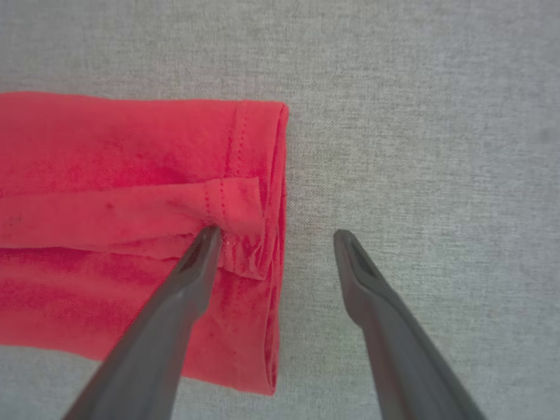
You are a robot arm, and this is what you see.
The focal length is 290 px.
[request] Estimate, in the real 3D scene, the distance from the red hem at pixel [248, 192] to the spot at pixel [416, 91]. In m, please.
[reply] approx. 0.082 metres
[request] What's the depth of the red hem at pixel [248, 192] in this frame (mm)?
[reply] approx. 99 millimetres
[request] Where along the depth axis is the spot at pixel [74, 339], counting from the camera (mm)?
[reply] approx. 124 millimetres
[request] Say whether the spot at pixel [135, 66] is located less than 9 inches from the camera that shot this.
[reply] yes
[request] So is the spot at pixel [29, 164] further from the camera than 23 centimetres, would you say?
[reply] no
